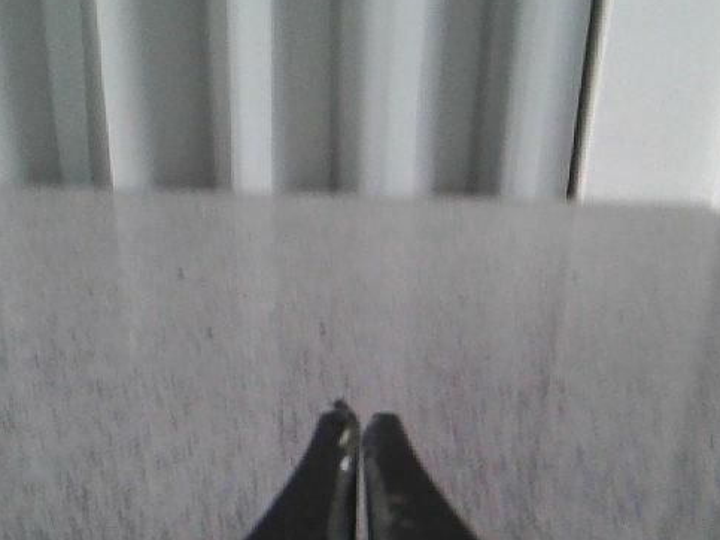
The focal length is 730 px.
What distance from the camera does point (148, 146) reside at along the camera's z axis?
64.9 cm

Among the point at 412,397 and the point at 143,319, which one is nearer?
the point at 412,397

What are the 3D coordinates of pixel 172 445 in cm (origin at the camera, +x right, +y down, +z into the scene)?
(-7.4, 6.9, 29.1)

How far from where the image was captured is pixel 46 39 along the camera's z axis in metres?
0.644

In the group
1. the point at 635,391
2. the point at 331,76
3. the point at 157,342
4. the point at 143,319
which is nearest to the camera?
the point at 635,391

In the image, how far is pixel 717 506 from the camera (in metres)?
0.263

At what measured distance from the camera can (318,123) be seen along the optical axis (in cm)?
65.4

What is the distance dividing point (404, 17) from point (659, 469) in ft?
1.433

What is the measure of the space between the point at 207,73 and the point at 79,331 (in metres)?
0.340

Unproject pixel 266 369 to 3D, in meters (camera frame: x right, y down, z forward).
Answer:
(-0.045, 0.047, 0.349)

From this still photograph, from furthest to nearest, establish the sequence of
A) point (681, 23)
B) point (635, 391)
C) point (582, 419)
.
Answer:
point (681, 23), point (635, 391), point (582, 419)

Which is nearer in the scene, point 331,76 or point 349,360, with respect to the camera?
point 349,360

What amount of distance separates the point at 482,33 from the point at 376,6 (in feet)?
0.311

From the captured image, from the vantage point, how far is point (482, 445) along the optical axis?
295 millimetres

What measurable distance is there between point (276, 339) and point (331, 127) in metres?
0.327

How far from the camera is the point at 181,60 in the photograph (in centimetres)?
63.8

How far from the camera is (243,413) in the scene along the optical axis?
313 mm

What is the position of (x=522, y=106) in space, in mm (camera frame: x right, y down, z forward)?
(141, -141, 631)

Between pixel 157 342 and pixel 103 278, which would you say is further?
pixel 103 278

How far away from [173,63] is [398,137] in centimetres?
20.6

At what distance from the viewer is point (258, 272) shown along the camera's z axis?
46.8 cm

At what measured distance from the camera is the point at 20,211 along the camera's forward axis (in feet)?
1.900

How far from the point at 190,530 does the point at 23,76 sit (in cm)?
52.9
